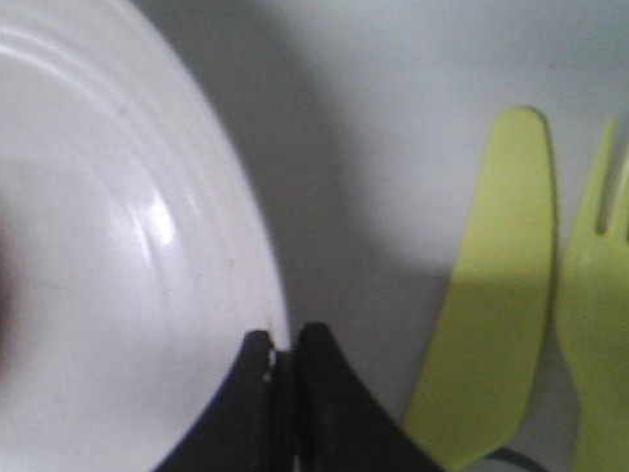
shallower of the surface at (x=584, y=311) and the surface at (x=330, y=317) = the surface at (x=584, y=311)
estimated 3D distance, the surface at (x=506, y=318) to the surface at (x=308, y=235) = 0.049 meters
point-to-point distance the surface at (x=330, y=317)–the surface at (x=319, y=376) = 0.060 meters
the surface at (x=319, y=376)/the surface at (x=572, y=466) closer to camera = the surface at (x=319, y=376)
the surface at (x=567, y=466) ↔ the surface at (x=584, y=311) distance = 0.031 meters
